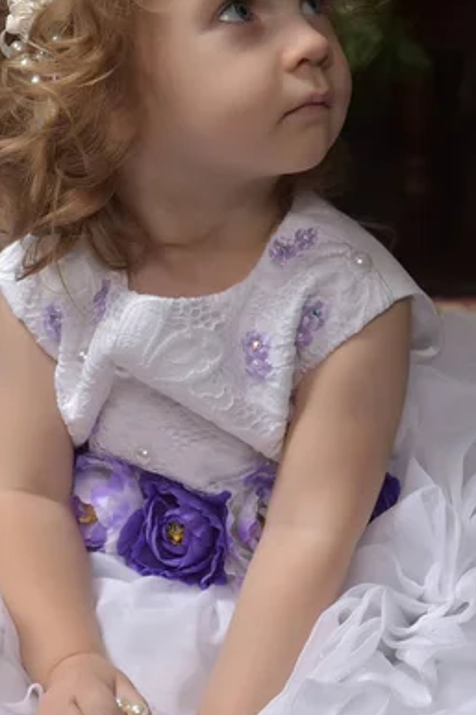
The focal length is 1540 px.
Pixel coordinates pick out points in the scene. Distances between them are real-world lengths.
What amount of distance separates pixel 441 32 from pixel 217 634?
1.71 meters

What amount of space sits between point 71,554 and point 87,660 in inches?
4.0

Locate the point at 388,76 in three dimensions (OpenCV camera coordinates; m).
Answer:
(0.23, -0.43, 2.36)

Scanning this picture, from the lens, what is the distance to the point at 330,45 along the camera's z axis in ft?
3.31

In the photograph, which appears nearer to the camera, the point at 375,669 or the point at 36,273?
the point at 375,669

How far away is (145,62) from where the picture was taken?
1.00 m

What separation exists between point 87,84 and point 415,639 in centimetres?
40

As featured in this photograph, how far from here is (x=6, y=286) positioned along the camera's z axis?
1114 millimetres

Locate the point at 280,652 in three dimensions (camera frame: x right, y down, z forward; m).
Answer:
(0.03, 0.19, 0.98)

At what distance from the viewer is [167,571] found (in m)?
1.09

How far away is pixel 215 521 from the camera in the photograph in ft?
3.57

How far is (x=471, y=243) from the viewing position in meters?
2.36

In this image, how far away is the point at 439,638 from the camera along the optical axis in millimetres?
940

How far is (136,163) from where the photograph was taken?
106 cm

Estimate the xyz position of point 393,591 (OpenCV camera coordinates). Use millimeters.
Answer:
(100, 150, 993)

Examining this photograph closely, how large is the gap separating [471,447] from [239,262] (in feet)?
0.74

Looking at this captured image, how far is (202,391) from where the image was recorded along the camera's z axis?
1.04 meters

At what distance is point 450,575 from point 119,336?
0.27 m

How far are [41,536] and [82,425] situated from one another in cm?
8
